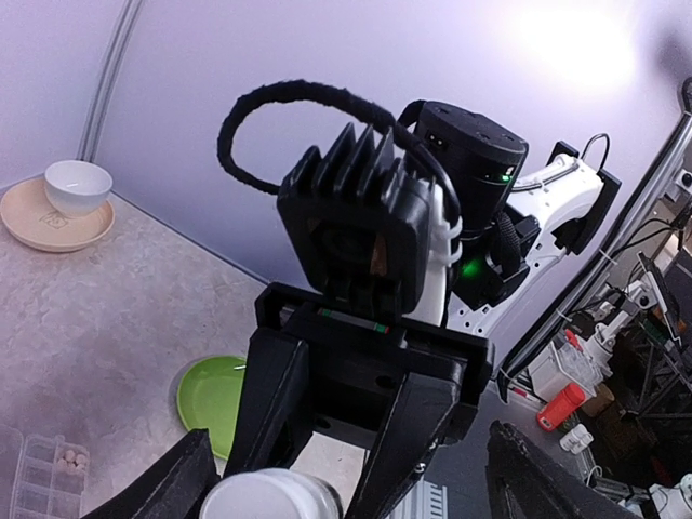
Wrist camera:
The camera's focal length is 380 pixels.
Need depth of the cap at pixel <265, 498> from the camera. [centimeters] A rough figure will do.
approximately 8 cm
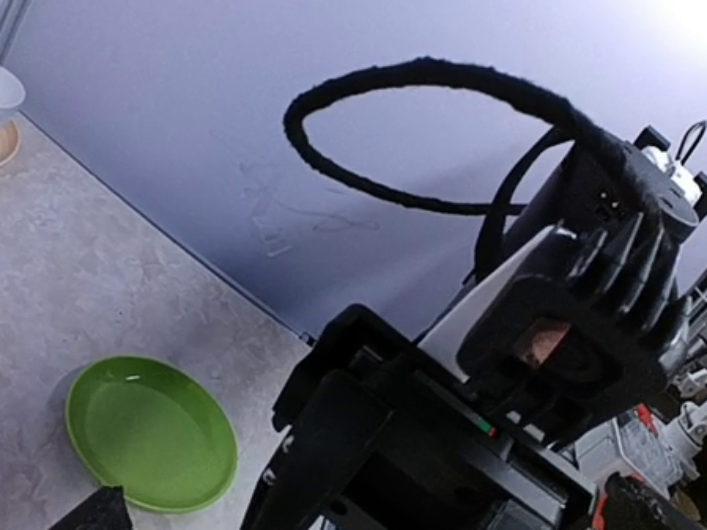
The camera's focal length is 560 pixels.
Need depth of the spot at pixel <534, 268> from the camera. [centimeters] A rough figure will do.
approximately 9 cm
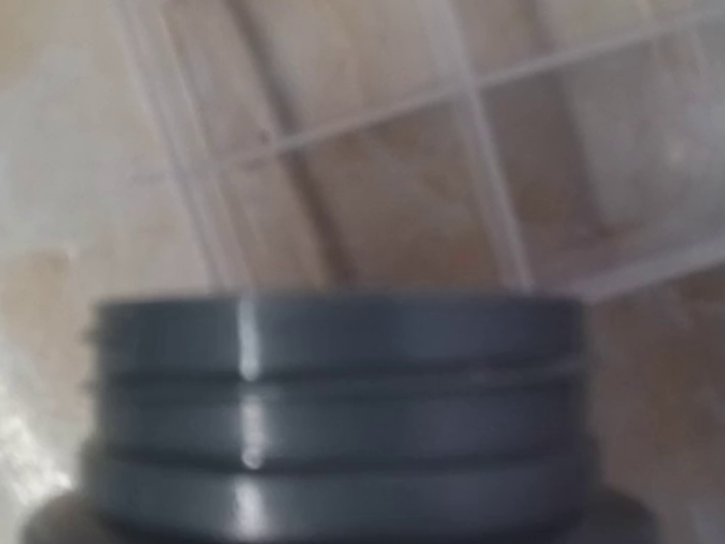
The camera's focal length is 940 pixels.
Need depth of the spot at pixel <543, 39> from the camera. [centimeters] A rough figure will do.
approximately 11 cm
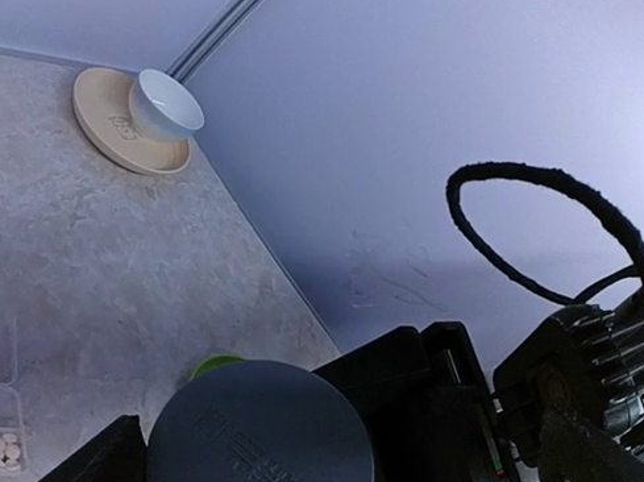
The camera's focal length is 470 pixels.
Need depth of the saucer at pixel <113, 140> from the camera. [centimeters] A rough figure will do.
approximately 56 cm
